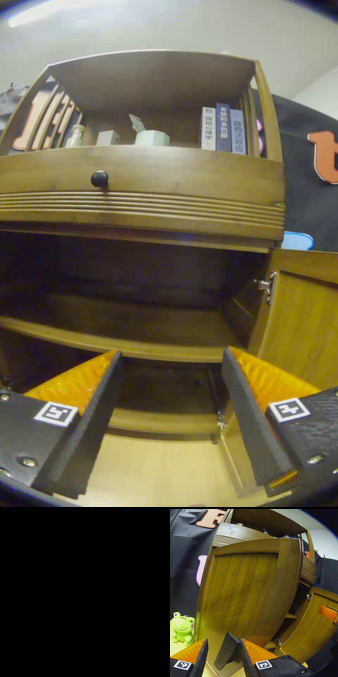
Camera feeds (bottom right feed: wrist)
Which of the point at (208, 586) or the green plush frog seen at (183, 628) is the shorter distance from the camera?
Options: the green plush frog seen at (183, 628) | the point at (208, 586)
the point at (208, 586)
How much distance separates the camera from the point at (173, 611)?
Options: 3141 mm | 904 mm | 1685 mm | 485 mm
485 mm
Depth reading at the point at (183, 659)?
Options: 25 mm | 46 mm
46 mm
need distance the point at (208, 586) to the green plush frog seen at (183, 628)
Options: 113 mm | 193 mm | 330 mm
330 mm
